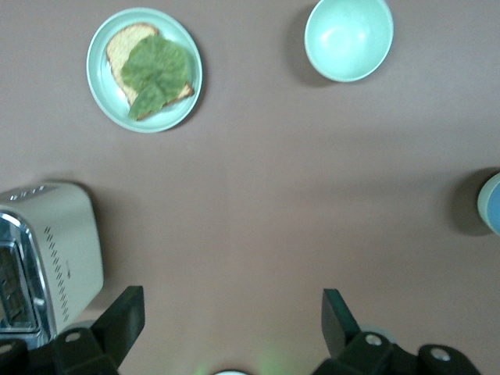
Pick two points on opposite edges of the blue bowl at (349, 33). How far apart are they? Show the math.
Physical span ≈ 13.4 cm
Opposite edges: (305, 41), (391, 41)
Span in the image = 391 − 305 = 86 px
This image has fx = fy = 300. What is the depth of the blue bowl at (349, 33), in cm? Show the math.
Distance = focal length × physical span / span in the image = 300 × 13.4 / 86 = 46.7 cm
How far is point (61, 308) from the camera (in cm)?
48.8
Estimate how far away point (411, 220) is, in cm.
59.7
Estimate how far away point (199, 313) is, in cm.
66.4
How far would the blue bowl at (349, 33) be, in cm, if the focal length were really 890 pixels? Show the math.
Distance = focal length × physical span / span in the image = 890 × 13.4 / 86 = 138.7 cm
